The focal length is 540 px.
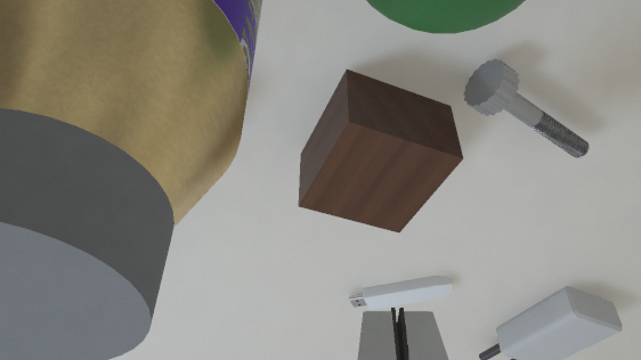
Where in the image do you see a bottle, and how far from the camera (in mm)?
(94, 150), 54 mm

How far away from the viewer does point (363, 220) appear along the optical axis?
16.6 centimetres

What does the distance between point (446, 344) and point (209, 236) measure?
144mm

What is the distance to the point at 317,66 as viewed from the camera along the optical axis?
15.1cm

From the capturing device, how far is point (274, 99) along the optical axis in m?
0.160

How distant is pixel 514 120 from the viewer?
6.48 inches

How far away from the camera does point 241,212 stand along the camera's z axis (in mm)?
199

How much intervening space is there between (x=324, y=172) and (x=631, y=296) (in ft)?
0.584

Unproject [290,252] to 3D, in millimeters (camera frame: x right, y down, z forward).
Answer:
(-12, 29, 218)

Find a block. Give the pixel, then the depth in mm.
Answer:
(378, 153), 144 mm

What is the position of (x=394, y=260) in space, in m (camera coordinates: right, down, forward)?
(0.030, 0.033, 0.221)

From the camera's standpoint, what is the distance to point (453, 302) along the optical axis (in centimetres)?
24.7

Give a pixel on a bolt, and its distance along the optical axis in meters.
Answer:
(501, 93), 0.140 meters

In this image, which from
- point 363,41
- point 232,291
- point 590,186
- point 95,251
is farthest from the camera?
point 232,291

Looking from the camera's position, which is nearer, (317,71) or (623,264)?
(317,71)

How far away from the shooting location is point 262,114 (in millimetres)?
164

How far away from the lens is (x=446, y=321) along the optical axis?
261 mm

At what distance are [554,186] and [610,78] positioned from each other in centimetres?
4.7

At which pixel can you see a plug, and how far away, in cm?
(403, 292), 22.9 cm

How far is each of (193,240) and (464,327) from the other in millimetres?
142

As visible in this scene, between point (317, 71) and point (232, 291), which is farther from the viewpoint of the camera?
point (232, 291)
